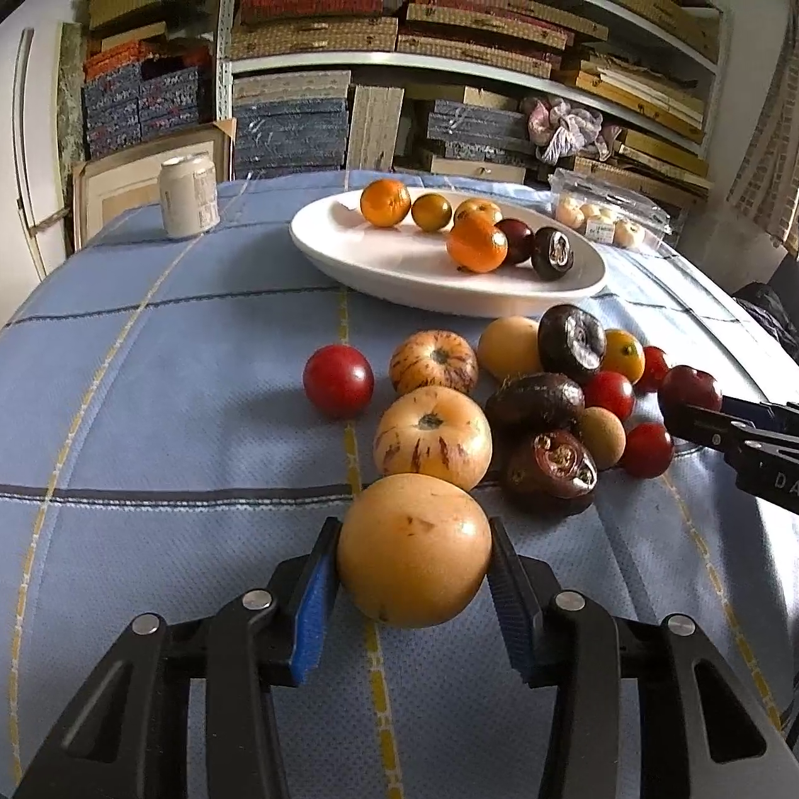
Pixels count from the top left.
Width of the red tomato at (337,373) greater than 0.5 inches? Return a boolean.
true

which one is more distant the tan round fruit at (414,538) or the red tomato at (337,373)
the red tomato

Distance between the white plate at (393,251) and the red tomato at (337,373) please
7 inches

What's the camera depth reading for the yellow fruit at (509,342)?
7 inches

